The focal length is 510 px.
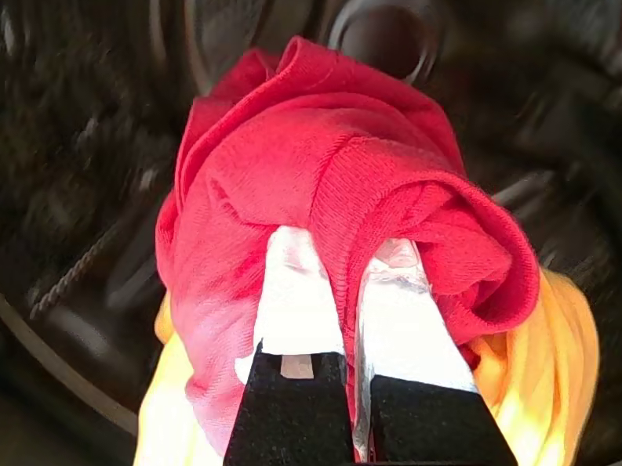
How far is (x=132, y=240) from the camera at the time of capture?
0.51m

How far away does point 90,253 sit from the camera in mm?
453

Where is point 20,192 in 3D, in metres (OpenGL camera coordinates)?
(-0.220, 0.031, -0.373)

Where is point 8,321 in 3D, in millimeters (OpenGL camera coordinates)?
(-188, -55, -305)

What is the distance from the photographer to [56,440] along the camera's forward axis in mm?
296

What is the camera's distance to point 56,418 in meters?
0.30

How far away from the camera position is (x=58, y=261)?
40.8 cm

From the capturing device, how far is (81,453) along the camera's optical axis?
0.989 ft

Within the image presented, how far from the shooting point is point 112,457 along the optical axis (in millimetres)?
309

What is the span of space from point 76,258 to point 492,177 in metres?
0.49

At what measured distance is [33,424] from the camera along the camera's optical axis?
0.29 metres

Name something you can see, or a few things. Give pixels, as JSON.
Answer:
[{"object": "drum", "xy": [27, 150]}, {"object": "red garment", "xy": [325, 160]}]
